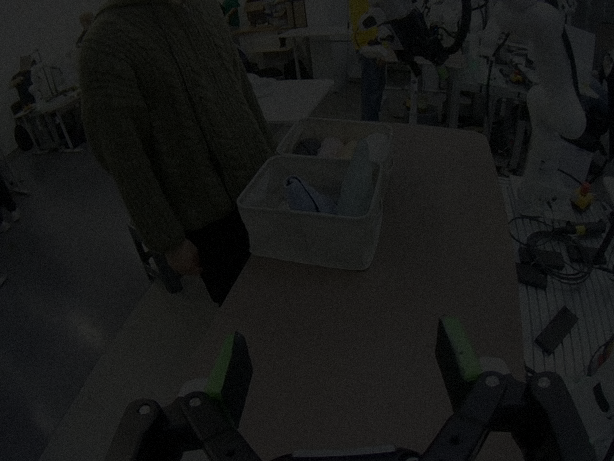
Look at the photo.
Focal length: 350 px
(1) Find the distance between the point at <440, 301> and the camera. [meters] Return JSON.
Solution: {"estimate_m": 0.67}
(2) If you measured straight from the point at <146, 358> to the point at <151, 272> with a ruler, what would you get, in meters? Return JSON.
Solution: {"estimate_m": 0.59}
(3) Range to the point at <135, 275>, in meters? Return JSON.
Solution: {"estimate_m": 1.93}
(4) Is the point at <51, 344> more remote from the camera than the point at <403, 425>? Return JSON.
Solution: {"estimate": true}
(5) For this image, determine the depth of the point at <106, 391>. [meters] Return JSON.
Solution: {"estimate_m": 1.34}
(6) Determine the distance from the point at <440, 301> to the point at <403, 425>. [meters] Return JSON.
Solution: {"estimate_m": 0.28}
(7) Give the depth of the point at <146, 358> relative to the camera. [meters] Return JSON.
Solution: {"estimate_m": 1.49}
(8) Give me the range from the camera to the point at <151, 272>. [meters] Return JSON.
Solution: {"estimate_m": 1.92}
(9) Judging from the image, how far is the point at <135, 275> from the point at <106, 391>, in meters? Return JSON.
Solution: {"estimate_m": 0.78}
